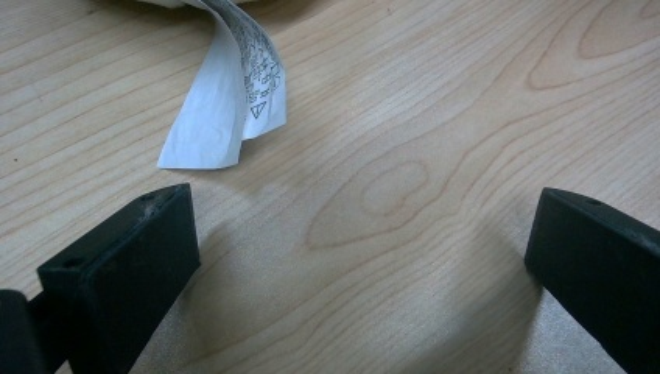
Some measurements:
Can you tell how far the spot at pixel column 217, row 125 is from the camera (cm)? Close to 11.1 cm.
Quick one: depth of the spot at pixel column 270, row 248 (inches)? Its depth is about 3.9 in.
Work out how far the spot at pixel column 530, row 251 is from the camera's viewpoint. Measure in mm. The camera is 94 mm from the spot at pixel column 530, row 251.
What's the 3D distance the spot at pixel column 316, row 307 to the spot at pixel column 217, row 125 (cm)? roughly 6.6 cm
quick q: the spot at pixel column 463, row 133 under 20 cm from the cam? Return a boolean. true
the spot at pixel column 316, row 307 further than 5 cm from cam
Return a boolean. true
